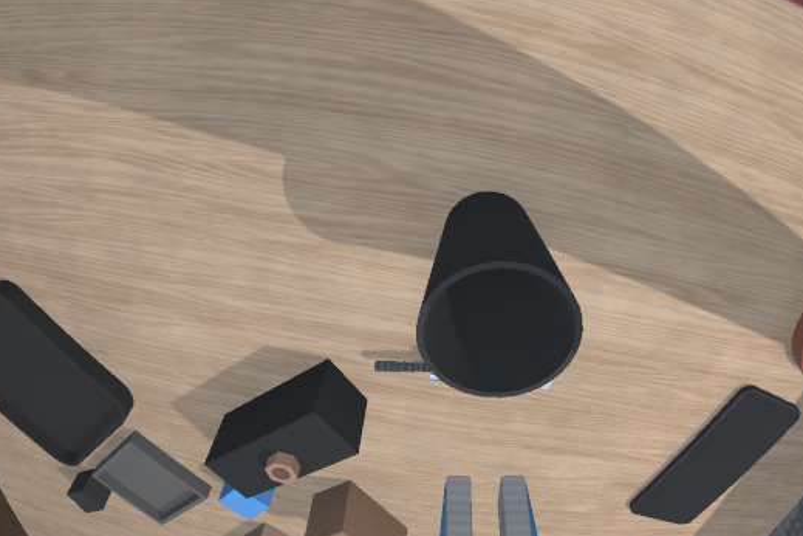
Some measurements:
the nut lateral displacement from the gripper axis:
Left 11.9 cm
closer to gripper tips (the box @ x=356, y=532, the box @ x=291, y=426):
The box @ x=291, y=426
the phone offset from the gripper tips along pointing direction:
19.8 cm
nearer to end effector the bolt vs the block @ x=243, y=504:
The bolt
